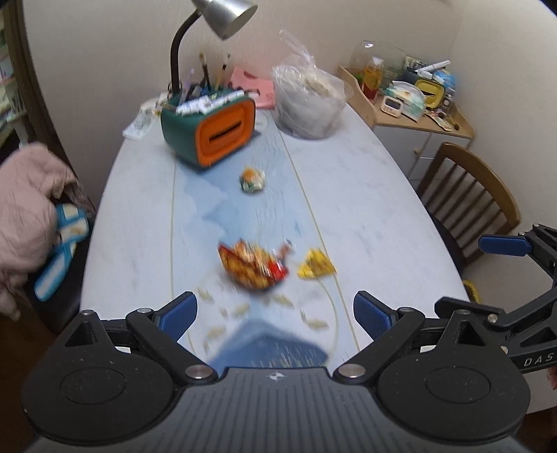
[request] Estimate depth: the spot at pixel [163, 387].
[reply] 5.2 cm
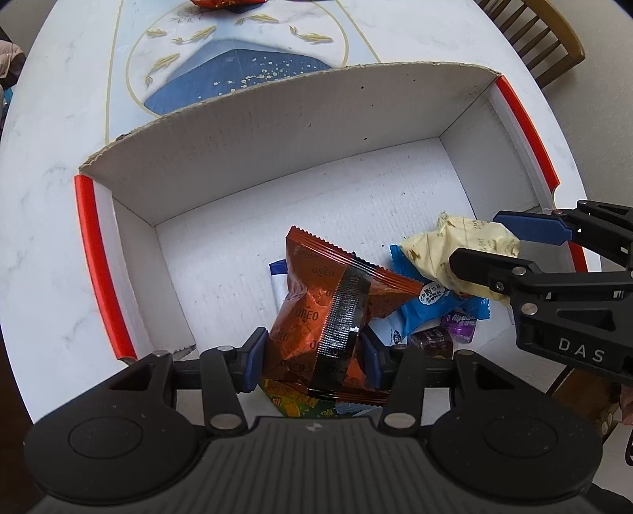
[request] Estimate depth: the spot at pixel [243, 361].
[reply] 10.2 cm
